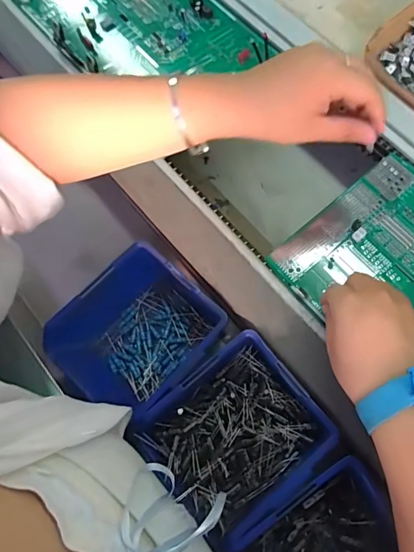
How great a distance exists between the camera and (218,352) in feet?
1.141

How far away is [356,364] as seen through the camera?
0.834ft

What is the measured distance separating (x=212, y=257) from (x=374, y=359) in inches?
7.31

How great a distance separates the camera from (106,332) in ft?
1.448

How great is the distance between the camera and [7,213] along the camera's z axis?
1.118 feet

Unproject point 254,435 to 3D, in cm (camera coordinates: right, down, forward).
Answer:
(4.8, 13.7, 34.5)

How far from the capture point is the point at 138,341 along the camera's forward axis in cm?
42.8

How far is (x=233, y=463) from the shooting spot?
34.3 centimetres

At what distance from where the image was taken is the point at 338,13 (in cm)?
48.6

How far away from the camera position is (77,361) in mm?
432

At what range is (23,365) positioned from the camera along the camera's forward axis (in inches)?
18.46

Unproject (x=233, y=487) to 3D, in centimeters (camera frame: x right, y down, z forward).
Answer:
(2.9, 17.3, 33.2)

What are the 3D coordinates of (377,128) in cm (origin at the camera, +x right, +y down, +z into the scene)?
(13.4, -11.3, 28.7)
